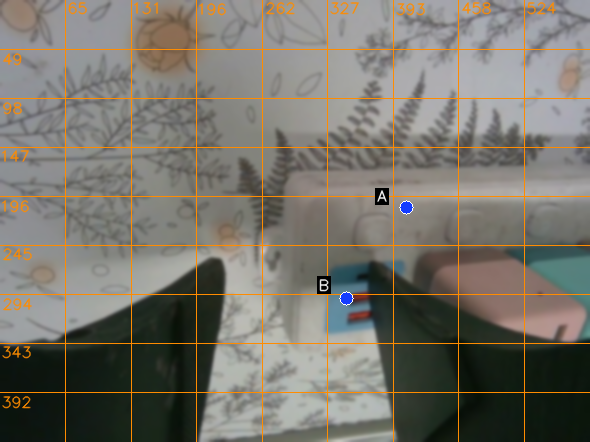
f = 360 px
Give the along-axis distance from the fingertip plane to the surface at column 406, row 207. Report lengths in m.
0.015 m
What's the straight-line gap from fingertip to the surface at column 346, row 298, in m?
0.026 m
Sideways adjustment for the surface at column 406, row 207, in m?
0.044 m to the right
